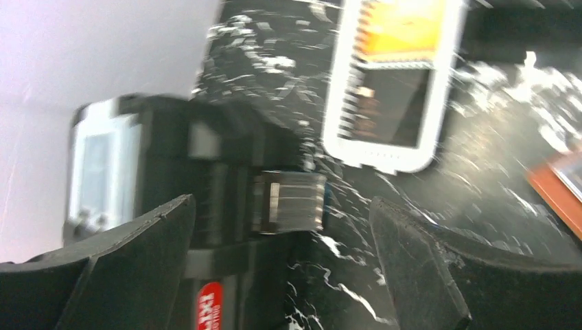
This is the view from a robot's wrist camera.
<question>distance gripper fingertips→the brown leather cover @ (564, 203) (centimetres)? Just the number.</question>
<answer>21.3</answer>
